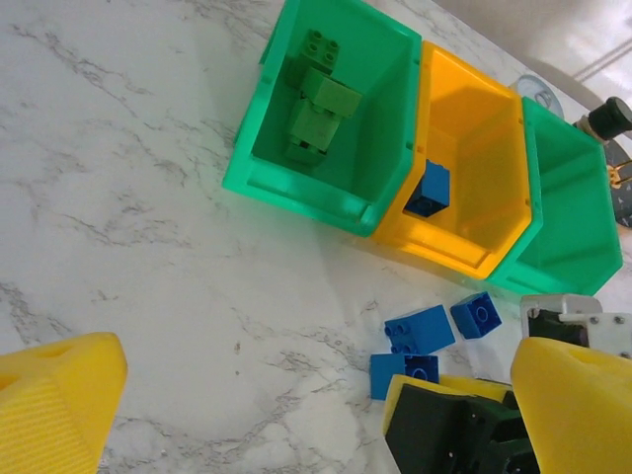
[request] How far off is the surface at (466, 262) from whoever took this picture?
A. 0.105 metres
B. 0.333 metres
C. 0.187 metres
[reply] B.
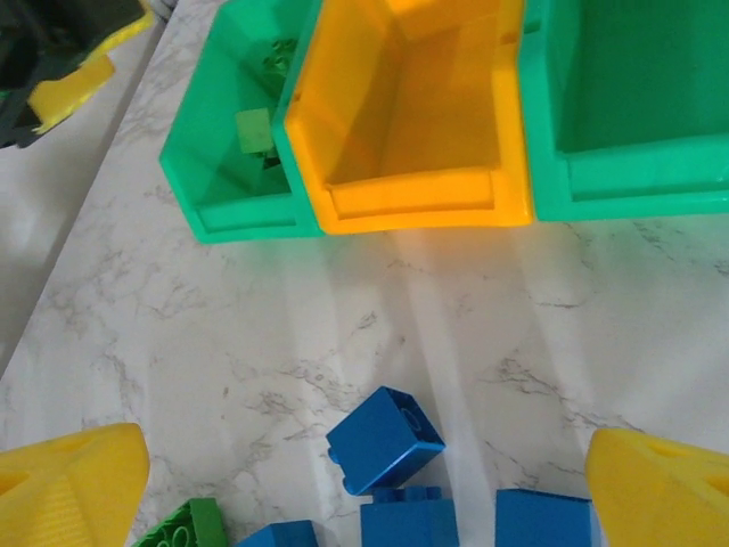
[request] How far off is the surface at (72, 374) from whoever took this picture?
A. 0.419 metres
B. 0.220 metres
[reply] A.
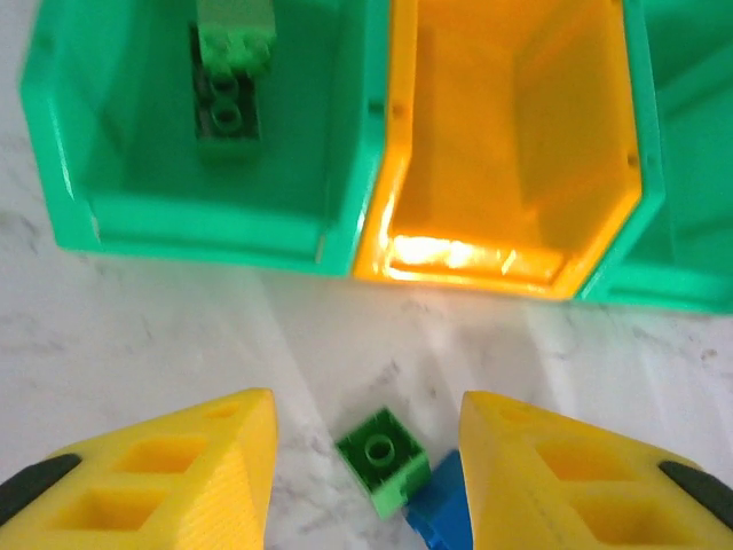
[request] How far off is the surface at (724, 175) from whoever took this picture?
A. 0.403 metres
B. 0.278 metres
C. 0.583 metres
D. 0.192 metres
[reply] B.
